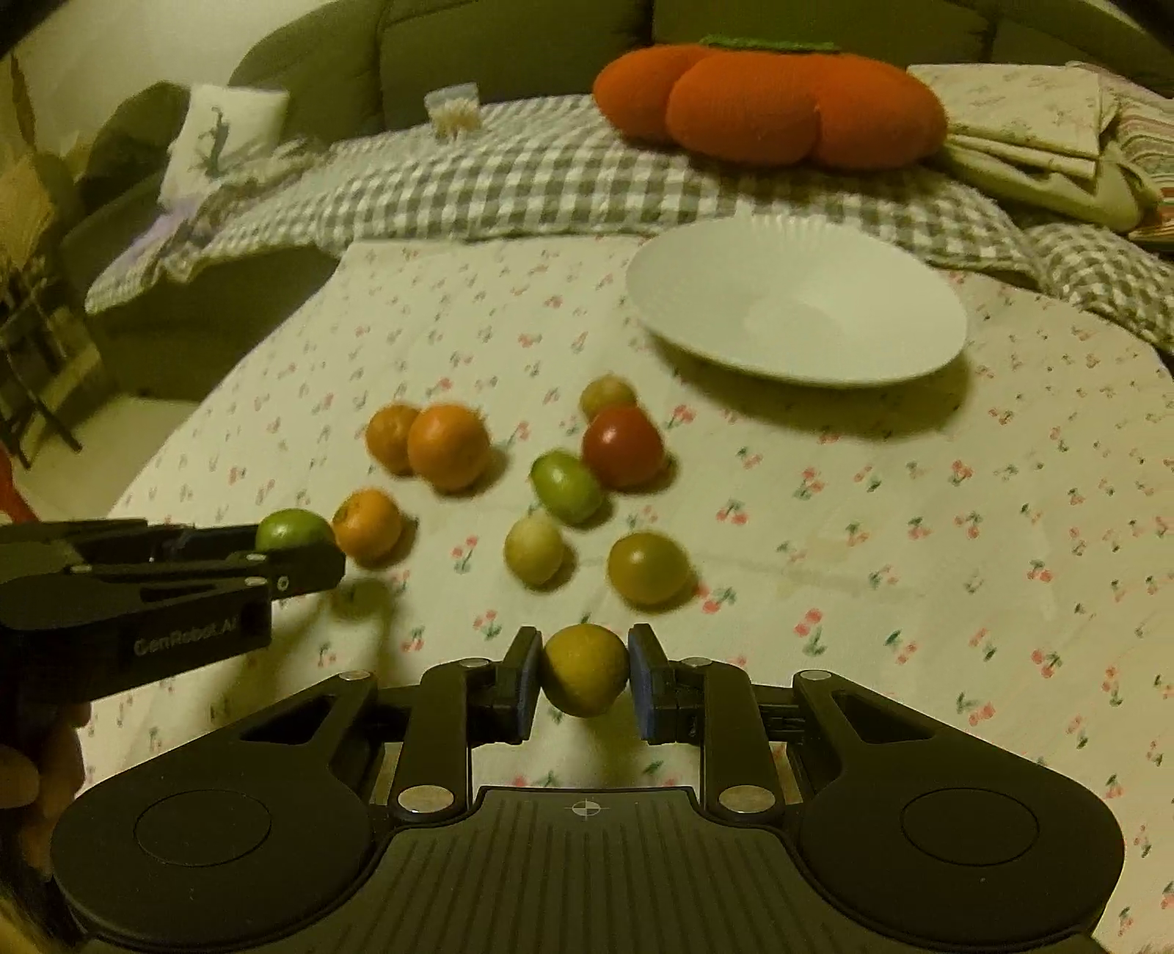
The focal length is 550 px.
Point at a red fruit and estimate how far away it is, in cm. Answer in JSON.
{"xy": [621, 442], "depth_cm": 24.1}
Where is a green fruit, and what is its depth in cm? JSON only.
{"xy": [569, 488], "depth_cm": 23.3}
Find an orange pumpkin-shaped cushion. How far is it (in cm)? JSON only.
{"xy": [739, 107], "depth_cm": 33.8}
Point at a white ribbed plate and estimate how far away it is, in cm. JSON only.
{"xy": [772, 296], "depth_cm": 34.0}
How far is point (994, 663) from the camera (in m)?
0.170
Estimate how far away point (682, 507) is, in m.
0.245
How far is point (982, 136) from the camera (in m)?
0.385
